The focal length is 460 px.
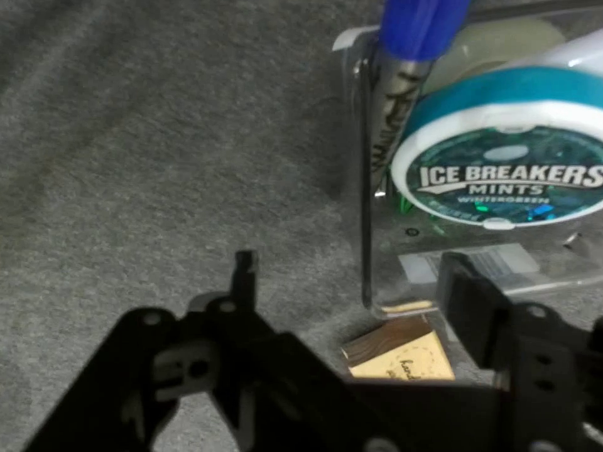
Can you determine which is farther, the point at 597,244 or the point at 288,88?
the point at 597,244

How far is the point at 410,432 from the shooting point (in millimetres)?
83

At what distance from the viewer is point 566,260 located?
26.5cm

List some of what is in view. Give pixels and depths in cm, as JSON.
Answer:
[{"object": "gray cloth", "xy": [119, 207], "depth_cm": 21.8}]

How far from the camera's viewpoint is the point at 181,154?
0.21 metres

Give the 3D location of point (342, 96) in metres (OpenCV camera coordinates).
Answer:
(0.019, -0.059, 0.213)

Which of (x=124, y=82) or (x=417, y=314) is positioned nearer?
(x=124, y=82)

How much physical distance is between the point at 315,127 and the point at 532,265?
0.14 meters

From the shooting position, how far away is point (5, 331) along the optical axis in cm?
23.8

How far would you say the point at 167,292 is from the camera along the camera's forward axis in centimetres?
24.4

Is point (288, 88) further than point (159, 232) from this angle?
No

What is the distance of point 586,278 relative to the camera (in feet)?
0.88

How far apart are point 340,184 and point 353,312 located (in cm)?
8.3

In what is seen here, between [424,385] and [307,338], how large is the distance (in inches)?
7.19

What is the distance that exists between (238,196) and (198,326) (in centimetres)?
11.6

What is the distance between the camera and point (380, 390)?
9.4 centimetres

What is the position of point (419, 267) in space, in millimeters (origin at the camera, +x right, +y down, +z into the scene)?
(63, 22, 251)

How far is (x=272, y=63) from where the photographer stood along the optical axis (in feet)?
0.66
